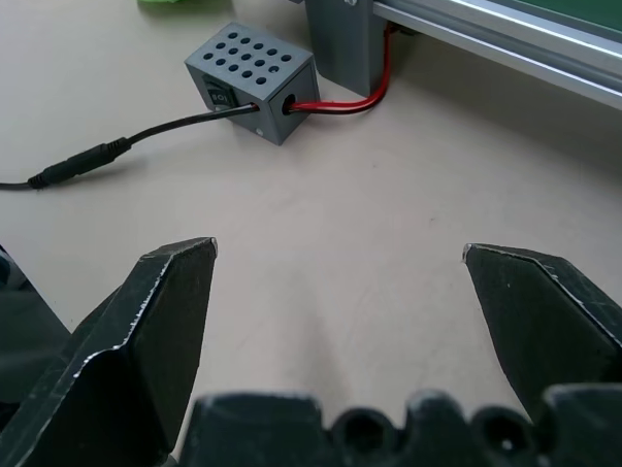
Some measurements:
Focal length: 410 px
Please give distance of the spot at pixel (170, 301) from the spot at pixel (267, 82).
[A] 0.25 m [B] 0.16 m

[B]

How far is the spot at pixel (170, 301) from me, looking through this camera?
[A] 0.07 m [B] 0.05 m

[A]

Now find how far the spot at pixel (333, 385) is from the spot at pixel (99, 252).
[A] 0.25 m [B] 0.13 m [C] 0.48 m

[B]

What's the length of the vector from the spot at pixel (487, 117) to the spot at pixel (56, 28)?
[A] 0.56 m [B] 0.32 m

[B]

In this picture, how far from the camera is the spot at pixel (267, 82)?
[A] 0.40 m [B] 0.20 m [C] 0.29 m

[B]

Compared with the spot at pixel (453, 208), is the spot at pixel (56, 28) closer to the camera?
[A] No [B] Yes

[A]

